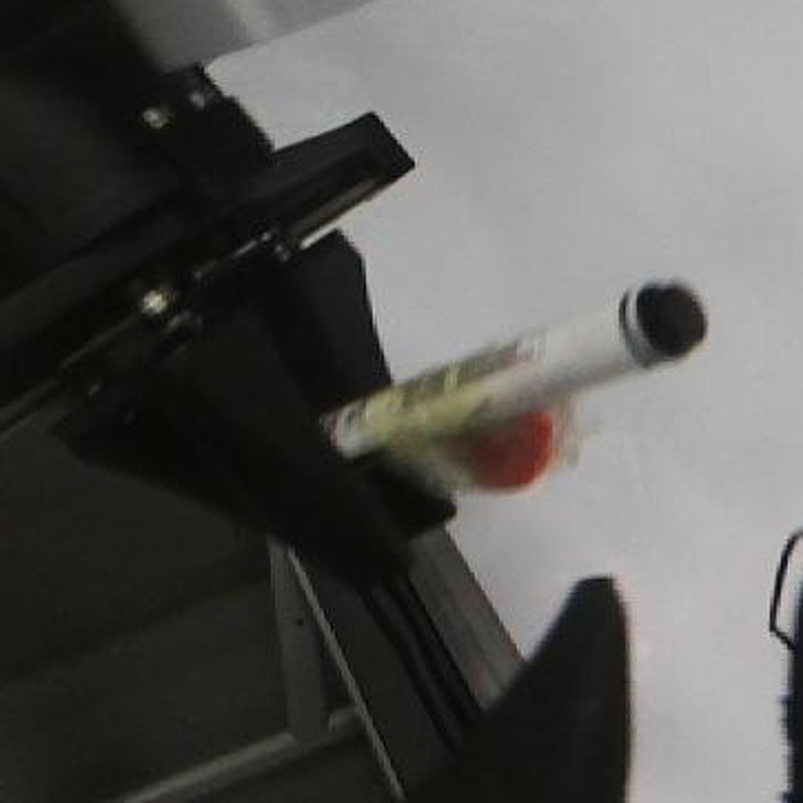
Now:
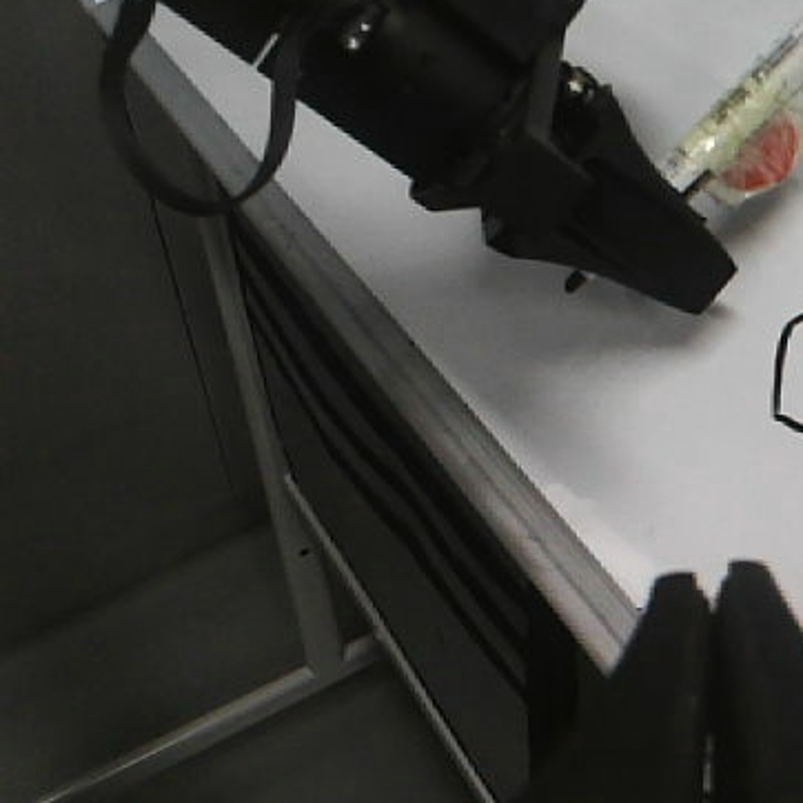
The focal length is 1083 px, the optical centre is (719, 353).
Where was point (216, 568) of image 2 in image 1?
[212, 621]
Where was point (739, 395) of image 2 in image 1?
[739, 604]
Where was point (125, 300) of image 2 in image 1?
hidden
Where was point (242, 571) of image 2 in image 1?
[238, 626]
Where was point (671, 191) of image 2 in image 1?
moved
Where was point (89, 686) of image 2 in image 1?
[73, 729]
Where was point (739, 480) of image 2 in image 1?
[731, 694]
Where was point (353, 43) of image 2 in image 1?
moved
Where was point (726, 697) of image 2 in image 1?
on the gripper
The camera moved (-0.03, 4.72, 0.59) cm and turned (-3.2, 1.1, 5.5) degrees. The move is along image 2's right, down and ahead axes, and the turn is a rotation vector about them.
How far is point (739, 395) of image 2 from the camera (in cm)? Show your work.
In image 1: (739, 604)
Lens distortion: small
Corrected for the turn = (739, 604) rotated by (3.2, -1.1, -5.5) degrees = (739, 539)
Shift in y = 539 - 395 = 144 px
Pixels from centre = 539 - 353 = 186 px
Depth = (focal length * move down - pixels from centre * move ahead) / shift = (1083 * 4.72 - 186 * 0.59) / 144 = (5111.76 - 109.74) / 144 = 5002.02 / 144 = 34.7 cm
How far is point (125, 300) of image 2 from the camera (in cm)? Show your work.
In image 1: hidden, so can't triangulate
Estimated depth: about 108.7 cm
